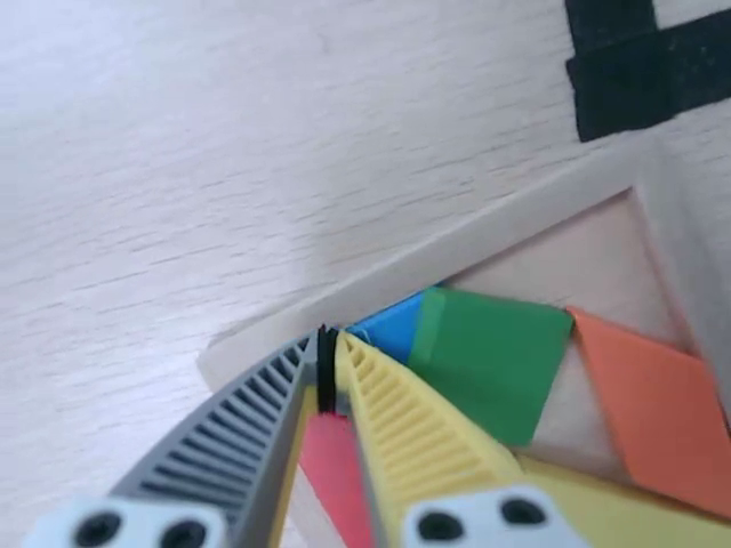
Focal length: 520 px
If I'm looking through this camera, how far away is the orange parallelogram at (650, 410)? 13.0 cm
Which is the more faraway one, the spot at (567, 111) or the spot at (426, 520)? the spot at (567, 111)
From the camera, how far is the square wooden tray at (457, 246)? 12.6 cm
